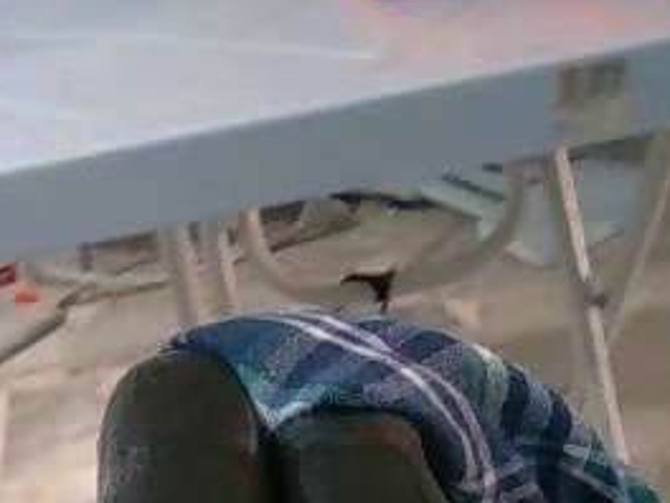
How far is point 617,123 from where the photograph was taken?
0.471 m

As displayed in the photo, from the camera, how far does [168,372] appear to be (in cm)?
8.6

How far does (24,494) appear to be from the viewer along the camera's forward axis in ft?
4.554

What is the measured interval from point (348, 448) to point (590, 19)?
0.449 m

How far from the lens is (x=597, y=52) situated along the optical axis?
0.460 meters

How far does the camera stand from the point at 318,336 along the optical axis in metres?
0.091

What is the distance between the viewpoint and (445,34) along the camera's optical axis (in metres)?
0.510

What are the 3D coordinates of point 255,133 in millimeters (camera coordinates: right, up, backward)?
(-34, 50, -445)

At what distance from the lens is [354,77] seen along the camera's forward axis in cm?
47.5

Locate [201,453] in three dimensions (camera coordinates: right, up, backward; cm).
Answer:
(-1.0, -1.5, -7.4)

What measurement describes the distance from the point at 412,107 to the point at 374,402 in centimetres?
37.4

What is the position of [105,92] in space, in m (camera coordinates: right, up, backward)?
(-0.114, 0.079, -0.516)

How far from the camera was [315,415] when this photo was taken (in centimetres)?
8.4

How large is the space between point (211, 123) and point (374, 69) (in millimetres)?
81

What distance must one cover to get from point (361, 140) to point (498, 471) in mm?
365

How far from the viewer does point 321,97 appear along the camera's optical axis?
0.456m
